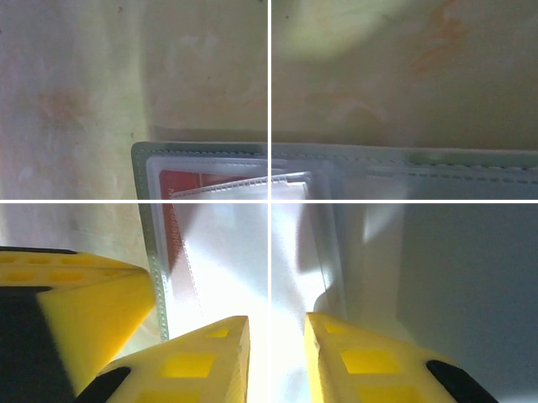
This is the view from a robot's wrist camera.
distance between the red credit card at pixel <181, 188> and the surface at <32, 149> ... 14.9 centimeters
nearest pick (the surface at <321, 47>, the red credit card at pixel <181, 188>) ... the surface at <321, 47>
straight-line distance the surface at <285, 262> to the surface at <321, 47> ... 5.9 centimeters
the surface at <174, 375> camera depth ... 7.1 centimeters
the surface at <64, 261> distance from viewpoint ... 12.4 centimeters
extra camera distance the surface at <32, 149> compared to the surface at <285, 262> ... 10.6 centimeters
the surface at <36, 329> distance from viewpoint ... 9.2 centimeters
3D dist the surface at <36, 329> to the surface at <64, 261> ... 3.7 centimeters
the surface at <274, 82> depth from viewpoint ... 9.3 centimeters
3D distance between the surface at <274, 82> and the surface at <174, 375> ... 7.9 centimeters
